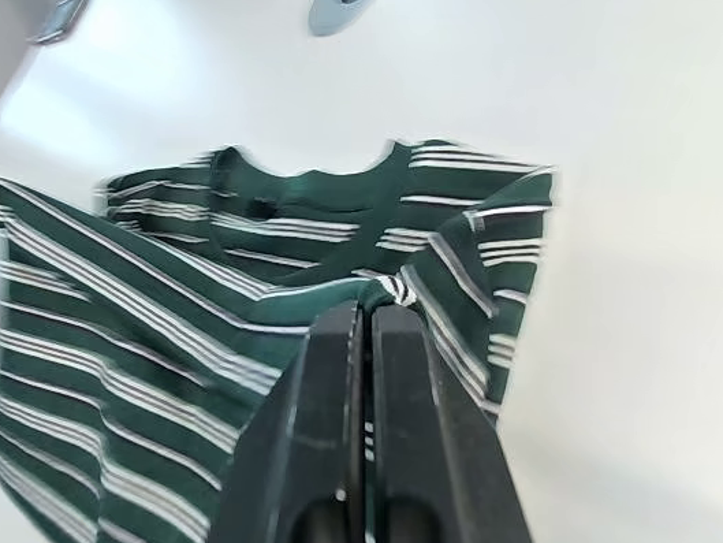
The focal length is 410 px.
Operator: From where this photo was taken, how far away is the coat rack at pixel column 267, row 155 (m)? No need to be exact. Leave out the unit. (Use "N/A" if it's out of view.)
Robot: N/A
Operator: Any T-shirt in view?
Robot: yes
